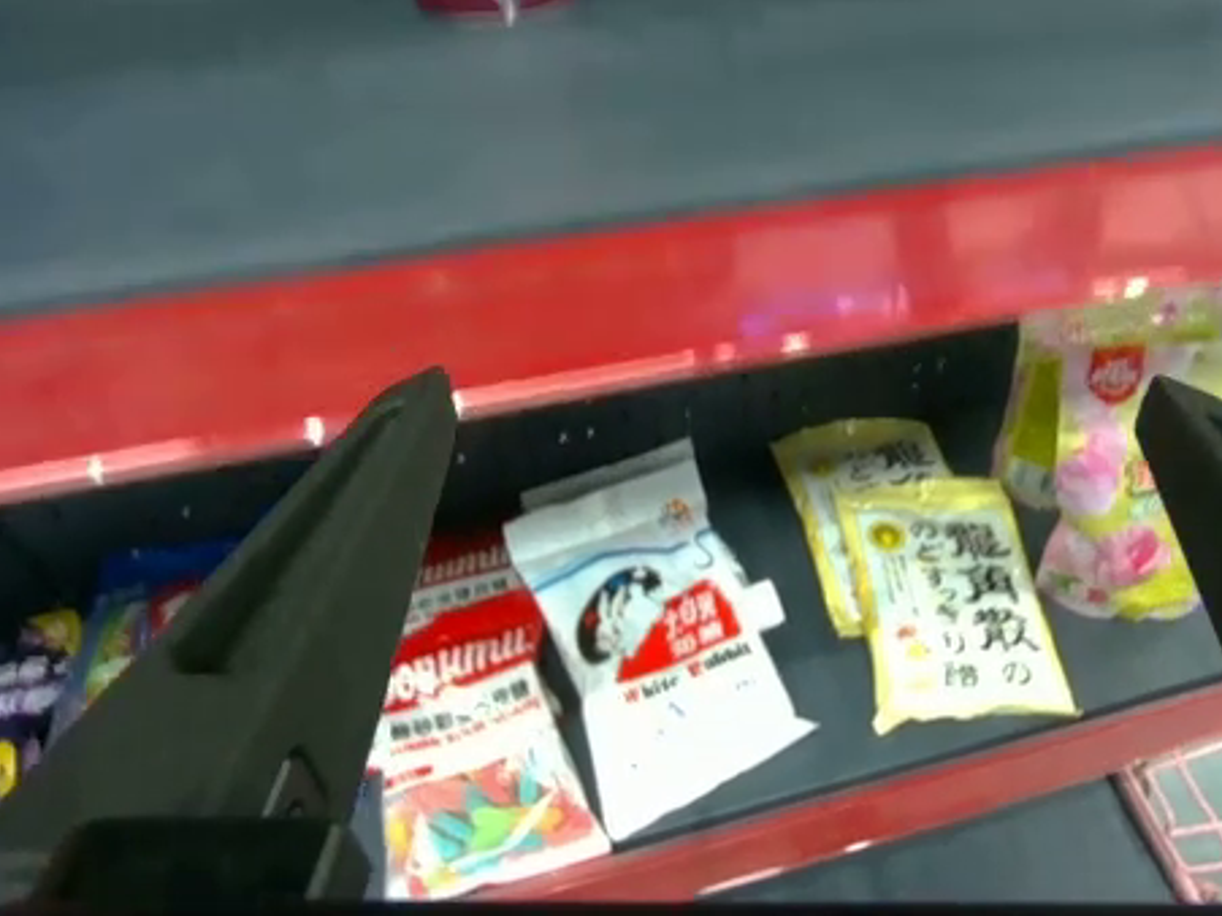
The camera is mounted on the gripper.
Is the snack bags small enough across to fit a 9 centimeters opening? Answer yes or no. no
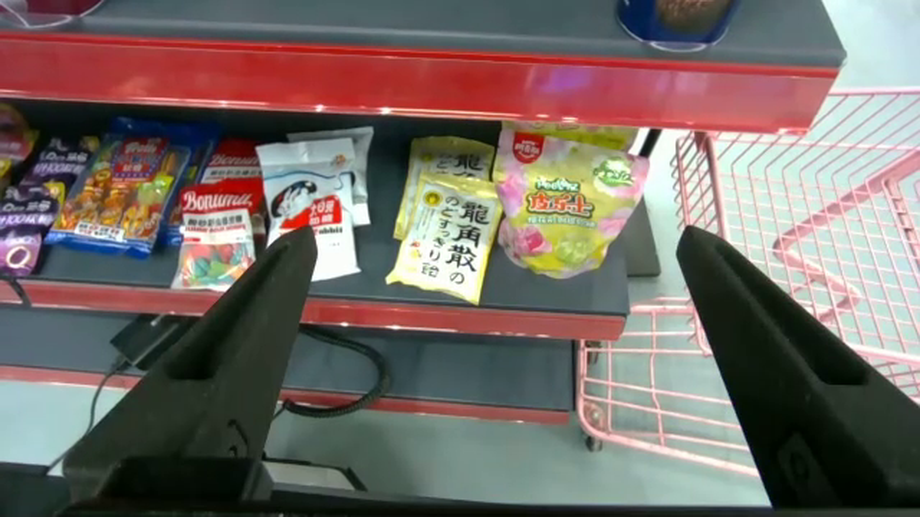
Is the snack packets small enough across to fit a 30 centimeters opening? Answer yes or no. yes
